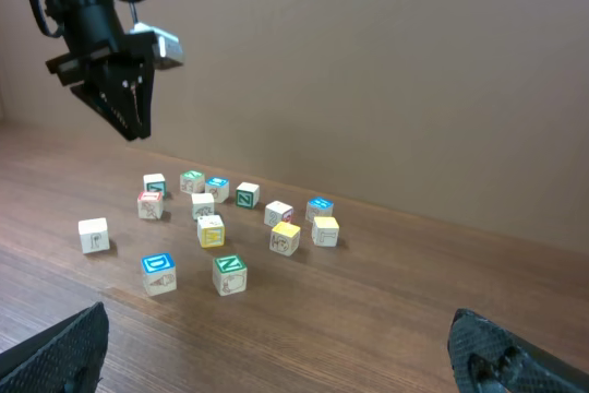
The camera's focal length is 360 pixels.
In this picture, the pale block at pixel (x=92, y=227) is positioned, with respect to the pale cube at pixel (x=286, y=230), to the left.
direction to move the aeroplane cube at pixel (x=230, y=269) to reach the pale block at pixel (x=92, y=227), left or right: left
